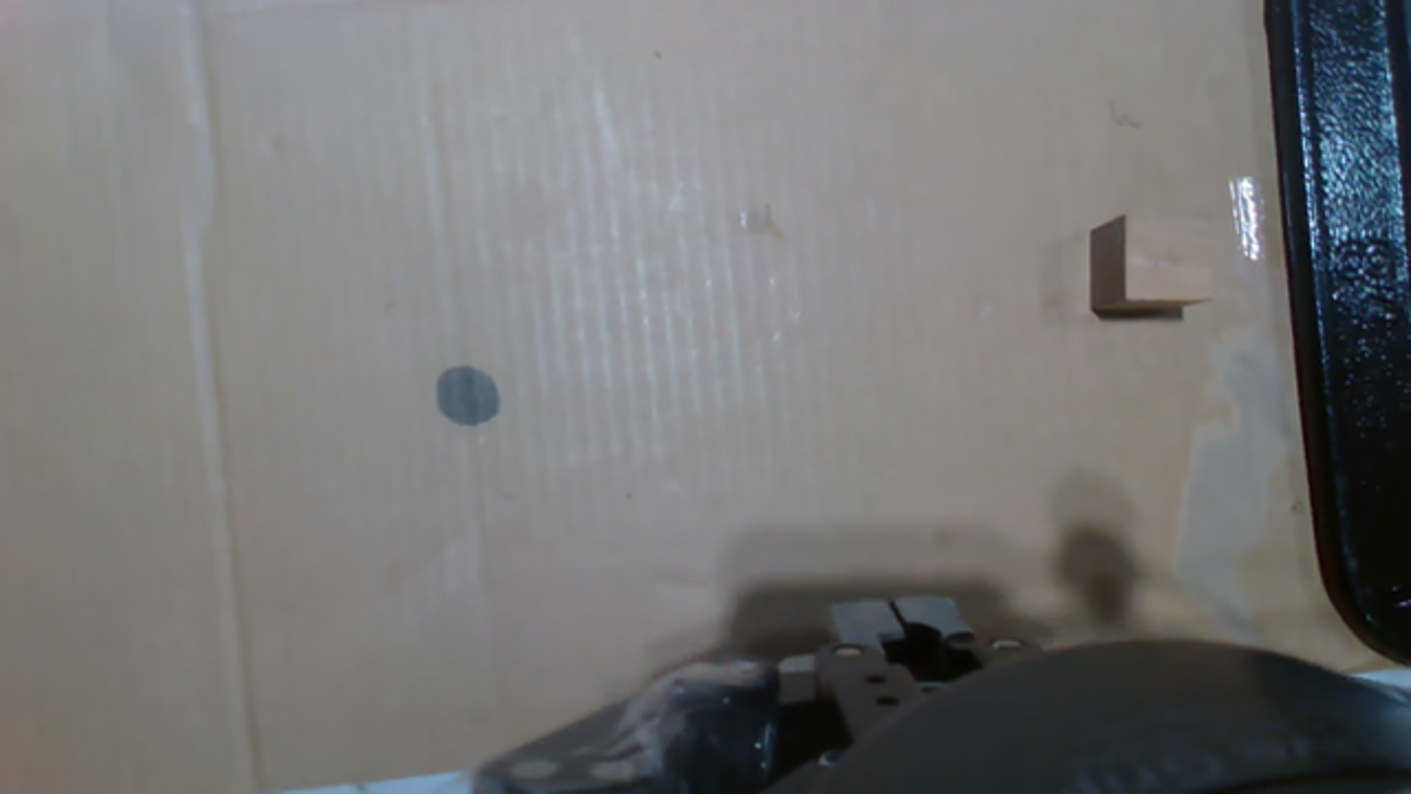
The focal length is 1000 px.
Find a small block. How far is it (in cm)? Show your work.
Pixel: (1154, 252)
Edges: (1151, 218), (1154, 308)
Size in the image = √((1154 - 1151)² + (308 - 218)²) = 90 px
Real size ≈ 3.0 cm
Distance = focal length × real size / size in the image = 1000 × 3.0 / 90 = 33.3 cm
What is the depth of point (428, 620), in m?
0.35
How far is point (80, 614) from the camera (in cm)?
34.9
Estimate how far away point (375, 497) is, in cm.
35.5
